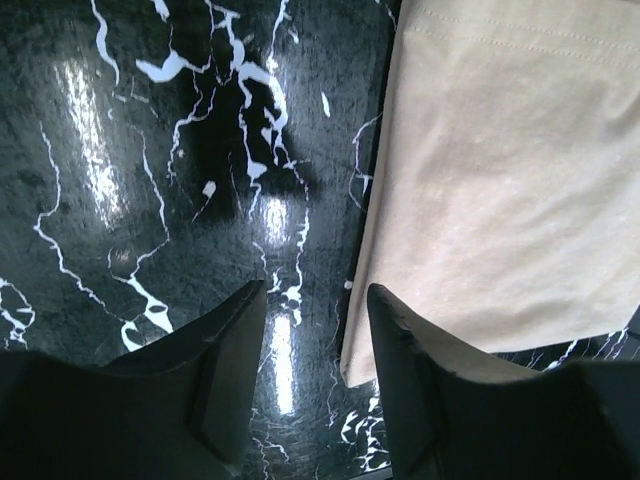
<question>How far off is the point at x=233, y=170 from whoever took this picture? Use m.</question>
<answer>0.163</answer>
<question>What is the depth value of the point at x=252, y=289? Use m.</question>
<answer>0.134</answer>
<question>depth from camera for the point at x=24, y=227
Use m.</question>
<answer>0.150</answer>
